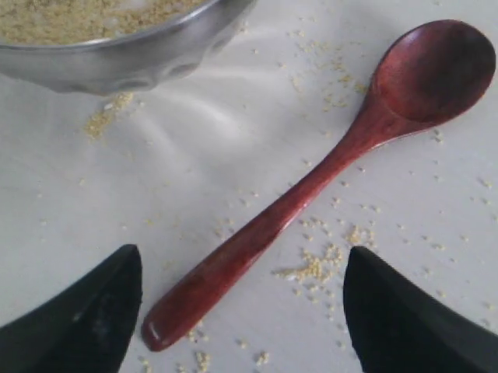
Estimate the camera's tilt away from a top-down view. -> About 15 deg
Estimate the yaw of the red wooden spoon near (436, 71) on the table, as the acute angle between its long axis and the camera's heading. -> About 48 deg
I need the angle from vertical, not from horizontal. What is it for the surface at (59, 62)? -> About 4 deg
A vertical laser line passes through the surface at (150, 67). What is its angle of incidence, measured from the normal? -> About 83 deg
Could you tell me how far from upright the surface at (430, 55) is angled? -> About 82 deg
